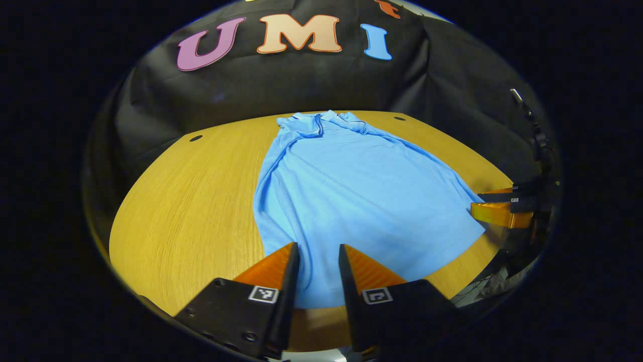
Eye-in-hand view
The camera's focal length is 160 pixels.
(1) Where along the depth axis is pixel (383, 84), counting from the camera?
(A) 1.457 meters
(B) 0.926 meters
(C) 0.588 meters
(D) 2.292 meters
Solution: C
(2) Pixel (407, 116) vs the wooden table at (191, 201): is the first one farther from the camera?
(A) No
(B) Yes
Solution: B
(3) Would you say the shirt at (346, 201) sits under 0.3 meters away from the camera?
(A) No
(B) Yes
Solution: B
